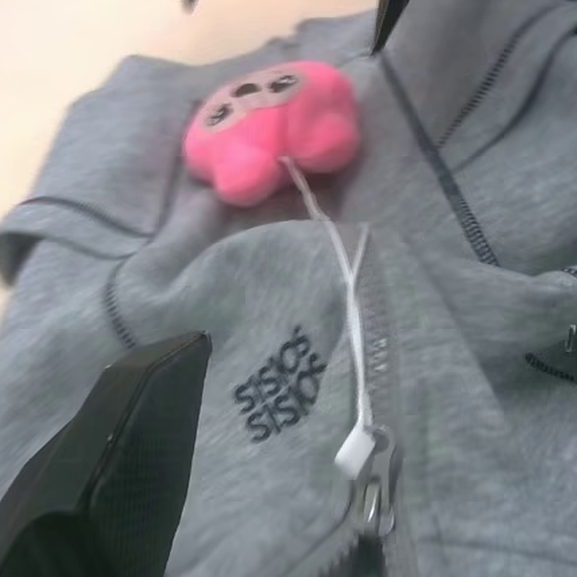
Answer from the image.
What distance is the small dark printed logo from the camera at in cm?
17.0 centimeters.
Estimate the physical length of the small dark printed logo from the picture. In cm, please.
3.3 centimeters.
